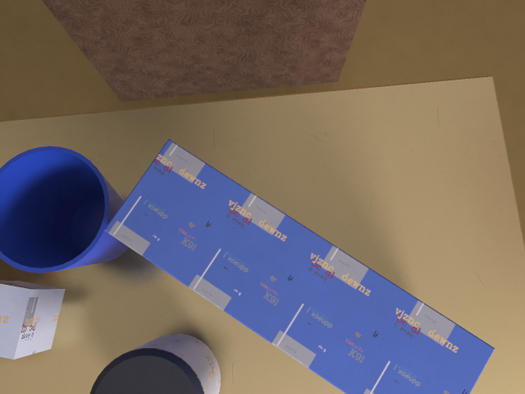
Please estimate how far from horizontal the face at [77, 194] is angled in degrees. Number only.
84
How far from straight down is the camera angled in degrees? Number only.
10
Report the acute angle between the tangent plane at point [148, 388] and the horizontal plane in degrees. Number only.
0
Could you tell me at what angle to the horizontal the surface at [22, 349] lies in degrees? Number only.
90
